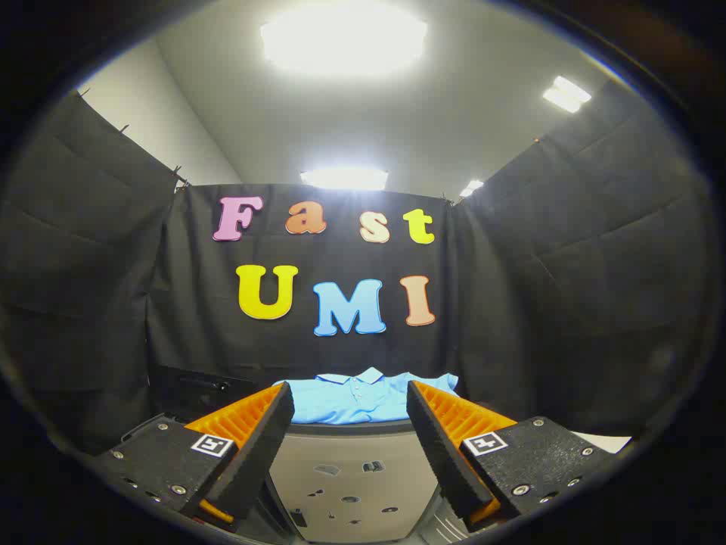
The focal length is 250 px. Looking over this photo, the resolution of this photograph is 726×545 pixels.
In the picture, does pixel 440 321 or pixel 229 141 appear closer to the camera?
pixel 440 321

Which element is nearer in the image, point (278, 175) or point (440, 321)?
point (440, 321)

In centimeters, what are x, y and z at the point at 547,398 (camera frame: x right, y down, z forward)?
(65.1, 49.1, 56.7)

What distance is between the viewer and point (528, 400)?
25.28 inches

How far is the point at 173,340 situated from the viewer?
2.865 feet

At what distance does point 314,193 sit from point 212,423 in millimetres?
1495

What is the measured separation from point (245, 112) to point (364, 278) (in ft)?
6.934

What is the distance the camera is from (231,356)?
98.3cm

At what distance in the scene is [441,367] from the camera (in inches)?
44.05

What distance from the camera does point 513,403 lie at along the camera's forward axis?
696 millimetres

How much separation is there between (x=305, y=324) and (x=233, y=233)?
0.691 m

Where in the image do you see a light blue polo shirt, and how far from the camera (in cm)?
(361, 397), 46.7 cm

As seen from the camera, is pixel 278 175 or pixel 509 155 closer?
pixel 509 155

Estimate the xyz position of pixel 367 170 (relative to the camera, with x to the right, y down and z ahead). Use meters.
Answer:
(0.067, -1.445, 2.831)

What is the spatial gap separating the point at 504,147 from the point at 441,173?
0.947 m

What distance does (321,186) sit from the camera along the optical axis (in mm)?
1457

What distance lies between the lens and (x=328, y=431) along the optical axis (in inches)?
13.13

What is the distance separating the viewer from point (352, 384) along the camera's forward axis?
536mm
